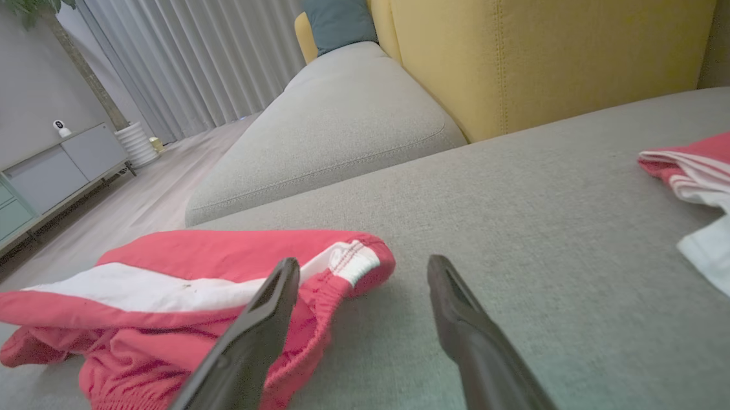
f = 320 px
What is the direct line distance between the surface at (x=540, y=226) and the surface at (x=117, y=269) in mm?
around 293 millimetres
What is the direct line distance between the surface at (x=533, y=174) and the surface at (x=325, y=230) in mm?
around 174 millimetres
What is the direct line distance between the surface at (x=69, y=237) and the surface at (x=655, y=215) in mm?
around 2591 millimetres
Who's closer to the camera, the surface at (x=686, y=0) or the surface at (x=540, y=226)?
the surface at (x=540, y=226)
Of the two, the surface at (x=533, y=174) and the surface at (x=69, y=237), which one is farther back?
the surface at (x=69, y=237)
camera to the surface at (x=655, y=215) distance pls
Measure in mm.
around 183 millimetres
